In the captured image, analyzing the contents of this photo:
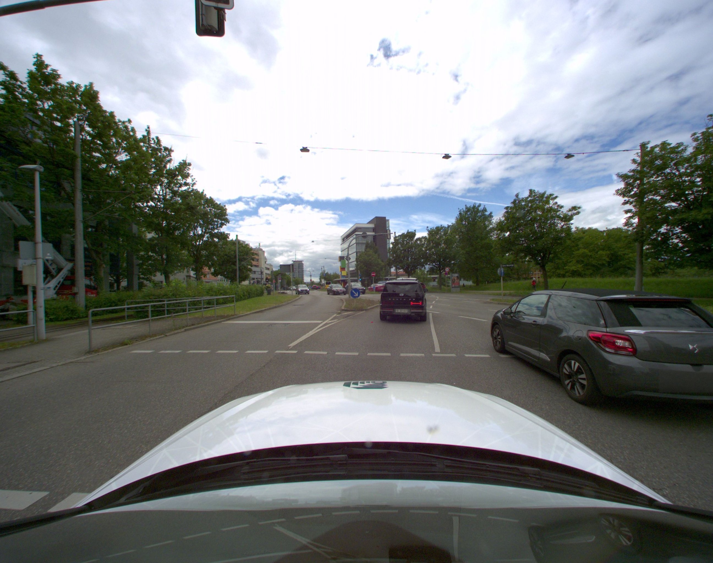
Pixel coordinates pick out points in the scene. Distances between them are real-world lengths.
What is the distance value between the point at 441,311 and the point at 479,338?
718 centimetres

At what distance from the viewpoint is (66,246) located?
19183 millimetres

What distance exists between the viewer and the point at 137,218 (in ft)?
58.0

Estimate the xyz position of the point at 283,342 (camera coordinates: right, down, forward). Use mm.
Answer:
(-2144, 1691, 7327)

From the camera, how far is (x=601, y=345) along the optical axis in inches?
122

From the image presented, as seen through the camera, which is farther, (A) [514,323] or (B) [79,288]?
(B) [79,288]

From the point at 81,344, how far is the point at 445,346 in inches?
404

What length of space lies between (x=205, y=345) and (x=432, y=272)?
123 ft

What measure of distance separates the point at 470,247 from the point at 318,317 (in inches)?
1370

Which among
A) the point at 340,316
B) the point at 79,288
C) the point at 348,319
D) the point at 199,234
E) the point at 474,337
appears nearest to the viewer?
the point at 474,337

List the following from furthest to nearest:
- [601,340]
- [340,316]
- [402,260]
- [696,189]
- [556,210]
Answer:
[402,260] → [556,210] → [696,189] → [340,316] → [601,340]

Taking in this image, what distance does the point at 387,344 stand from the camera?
6990mm

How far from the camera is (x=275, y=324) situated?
35.5 ft

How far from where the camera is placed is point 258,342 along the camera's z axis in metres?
7.35

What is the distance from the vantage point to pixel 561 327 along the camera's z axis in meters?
3.80

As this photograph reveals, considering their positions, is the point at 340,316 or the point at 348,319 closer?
the point at 348,319

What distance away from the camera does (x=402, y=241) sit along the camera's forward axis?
4511cm

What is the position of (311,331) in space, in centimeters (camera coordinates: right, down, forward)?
(-170, 173, 900)

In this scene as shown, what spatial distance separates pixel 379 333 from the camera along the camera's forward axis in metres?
8.52

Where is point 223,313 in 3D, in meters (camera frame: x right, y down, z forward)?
(-7.56, 1.82, 14.60)

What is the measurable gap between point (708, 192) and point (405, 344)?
21.7 meters

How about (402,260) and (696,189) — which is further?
(402,260)

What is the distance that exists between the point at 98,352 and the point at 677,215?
85.7 ft
